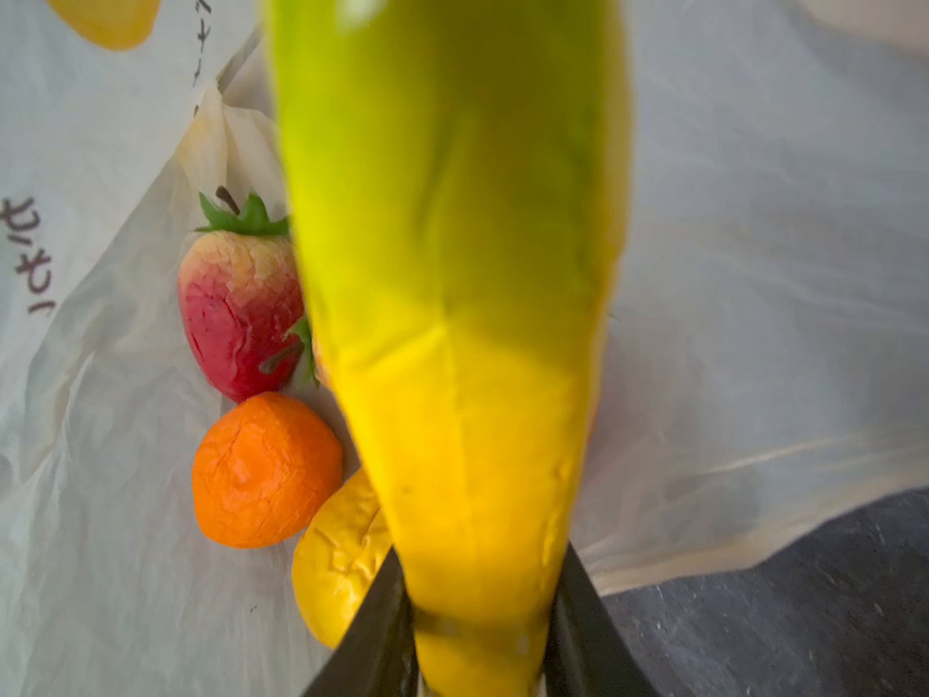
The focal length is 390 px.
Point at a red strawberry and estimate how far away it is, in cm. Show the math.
Location: (237, 274)
Endpoints: (218, 189), (259, 393)
Apparent size = √((259 − 218)² + (393 − 189)²) = 208 px
Actual size ≈ 8.9 cm
Distance from the camera = focal length × actual size / apparent size = 390 × 8.9 / 208 = 16.7 cm
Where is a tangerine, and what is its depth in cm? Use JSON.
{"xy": [268, 456], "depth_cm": 15.7}
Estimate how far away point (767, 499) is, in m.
0.16
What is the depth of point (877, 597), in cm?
15.3
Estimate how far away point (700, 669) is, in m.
0.16
